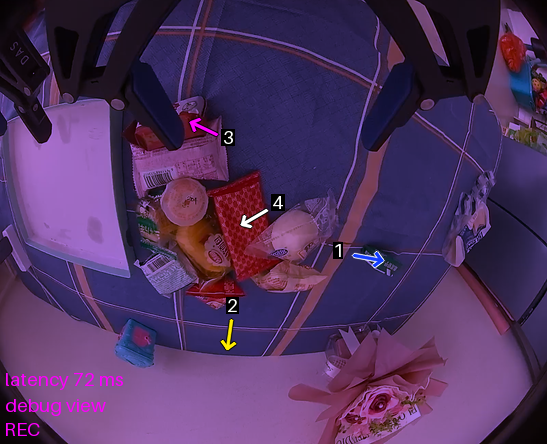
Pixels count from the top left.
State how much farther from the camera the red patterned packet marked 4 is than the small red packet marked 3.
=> 0.072 m.
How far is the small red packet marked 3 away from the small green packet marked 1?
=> 0.283 m.
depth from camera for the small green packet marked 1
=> 0.262 m.
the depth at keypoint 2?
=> 0.391 m.
